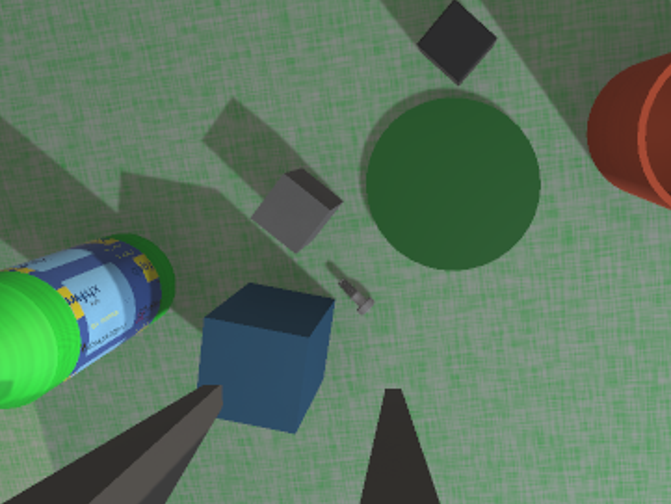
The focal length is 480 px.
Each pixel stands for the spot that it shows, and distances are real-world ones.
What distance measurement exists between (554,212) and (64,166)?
0.292 m

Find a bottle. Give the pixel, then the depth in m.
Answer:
(17, 333), 0.231 m

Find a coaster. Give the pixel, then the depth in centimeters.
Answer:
[452,183], 26.1 centimeters

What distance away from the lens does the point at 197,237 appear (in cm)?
31.2

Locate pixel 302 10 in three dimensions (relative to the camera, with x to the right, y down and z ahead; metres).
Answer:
(-0.017, -0.134, 0.261)

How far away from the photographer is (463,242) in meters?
0.268

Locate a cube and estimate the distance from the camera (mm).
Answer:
(296, 209), 259 mm

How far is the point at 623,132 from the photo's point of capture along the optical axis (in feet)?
0.603

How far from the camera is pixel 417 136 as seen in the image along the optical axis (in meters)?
0.259

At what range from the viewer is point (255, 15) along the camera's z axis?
26.8cm

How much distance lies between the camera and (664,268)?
0.247 m

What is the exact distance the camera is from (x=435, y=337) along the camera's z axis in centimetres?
29.2

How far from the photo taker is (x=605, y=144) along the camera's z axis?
21.0cm

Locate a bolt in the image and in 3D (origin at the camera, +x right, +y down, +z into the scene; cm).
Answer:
(357,296), at (1.6, 2.4, 28.8)

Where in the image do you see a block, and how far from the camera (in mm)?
[456, 41], 219 mm

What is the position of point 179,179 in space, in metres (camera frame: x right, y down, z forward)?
(-0.088, -0.045, 0.305)
